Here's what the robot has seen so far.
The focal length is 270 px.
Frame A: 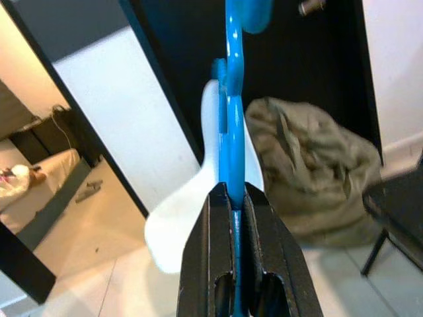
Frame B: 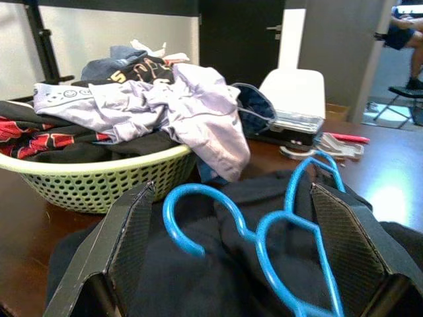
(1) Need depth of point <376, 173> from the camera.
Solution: 0.415 metres.
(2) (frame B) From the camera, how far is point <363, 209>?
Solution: 0.083 metres.
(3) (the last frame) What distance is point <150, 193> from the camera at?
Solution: It's 0.101 metres away.
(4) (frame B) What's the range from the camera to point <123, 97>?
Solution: I'd estimate 0.309 metres.
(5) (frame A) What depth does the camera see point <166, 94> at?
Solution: Approximately 1.063 metres.
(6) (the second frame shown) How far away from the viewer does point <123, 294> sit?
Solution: Depth: 0.072 metres.
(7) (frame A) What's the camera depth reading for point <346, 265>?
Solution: It's roughly 0.956 metres from the lens.
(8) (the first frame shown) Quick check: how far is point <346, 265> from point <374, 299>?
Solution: Looks like 0.137 metres.
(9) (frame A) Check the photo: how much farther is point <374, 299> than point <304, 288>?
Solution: 0.772 metres farther.
